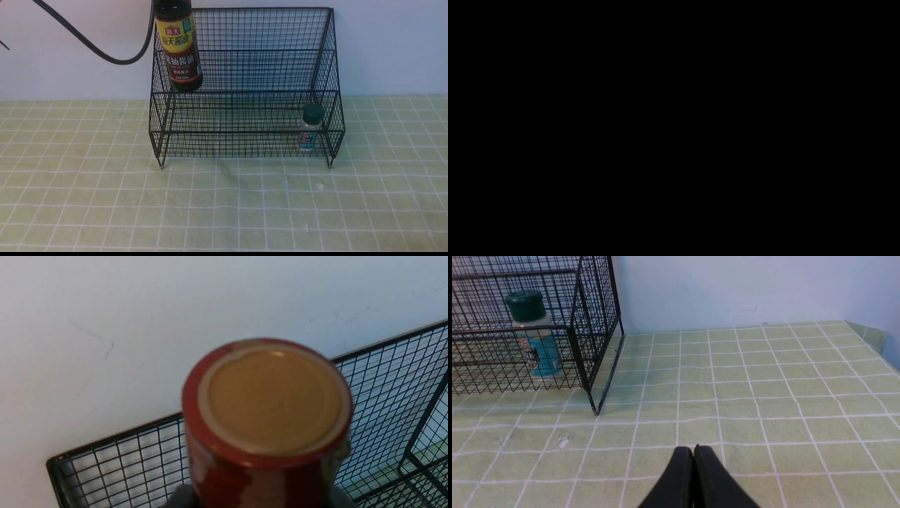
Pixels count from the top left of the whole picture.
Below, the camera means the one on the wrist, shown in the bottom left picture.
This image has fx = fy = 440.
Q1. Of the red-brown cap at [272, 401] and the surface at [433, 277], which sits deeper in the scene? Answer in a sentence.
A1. The surface at [433, 277] is the more distant one.

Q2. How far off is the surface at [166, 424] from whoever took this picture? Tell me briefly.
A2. 11.0 inches from the camera.

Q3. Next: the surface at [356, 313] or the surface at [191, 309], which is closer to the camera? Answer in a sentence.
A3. That would be the surface at [191, 309].

